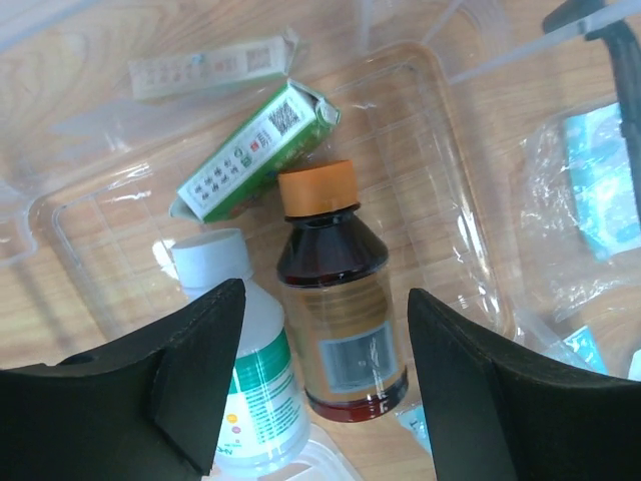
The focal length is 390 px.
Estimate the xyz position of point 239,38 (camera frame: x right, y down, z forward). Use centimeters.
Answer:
(-3.6, -8.4, 15.9)

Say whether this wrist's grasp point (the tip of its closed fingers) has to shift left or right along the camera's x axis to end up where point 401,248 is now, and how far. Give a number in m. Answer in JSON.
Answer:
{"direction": "right", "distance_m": 0.035}

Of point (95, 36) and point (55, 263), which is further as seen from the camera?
point (55, 263)

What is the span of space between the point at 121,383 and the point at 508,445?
0.213 ft

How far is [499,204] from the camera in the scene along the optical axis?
172 mm

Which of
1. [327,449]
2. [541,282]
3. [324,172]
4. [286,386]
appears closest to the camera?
[324,172]

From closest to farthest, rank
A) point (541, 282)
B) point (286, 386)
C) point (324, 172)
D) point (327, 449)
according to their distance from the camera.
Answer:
point (324, 172), point (286, 386), point (541, 282), point (327, 449)

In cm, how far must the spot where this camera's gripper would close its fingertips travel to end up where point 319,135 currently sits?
6.1

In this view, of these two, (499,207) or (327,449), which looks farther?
(327,449)

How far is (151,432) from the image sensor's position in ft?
0.240

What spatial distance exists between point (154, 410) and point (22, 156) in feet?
0.543

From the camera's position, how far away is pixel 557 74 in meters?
0.157

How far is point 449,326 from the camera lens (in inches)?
3.98

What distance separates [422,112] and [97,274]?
0.171 metres

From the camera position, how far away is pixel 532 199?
0.171 metres

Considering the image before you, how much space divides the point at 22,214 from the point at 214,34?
12.6 cm

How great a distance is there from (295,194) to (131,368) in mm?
85

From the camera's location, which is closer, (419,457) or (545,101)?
(545,101)

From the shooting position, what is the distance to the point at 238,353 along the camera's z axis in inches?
5.75

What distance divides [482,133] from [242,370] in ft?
0.448

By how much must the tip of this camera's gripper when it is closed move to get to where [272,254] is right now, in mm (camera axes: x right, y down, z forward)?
(-24, -14, 35)

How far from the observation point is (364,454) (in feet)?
0.700

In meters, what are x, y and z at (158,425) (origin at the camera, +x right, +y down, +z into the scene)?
(-0.033, 0.036, 0.076)

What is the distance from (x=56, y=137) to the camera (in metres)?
0.175

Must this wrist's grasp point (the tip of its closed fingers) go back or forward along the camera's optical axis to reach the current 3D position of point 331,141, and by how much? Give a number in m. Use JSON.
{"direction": "forward", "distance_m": 0.019}

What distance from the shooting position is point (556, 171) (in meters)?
0.167

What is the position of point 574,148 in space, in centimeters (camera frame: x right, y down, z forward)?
(10.4, -4.0, 16.3)
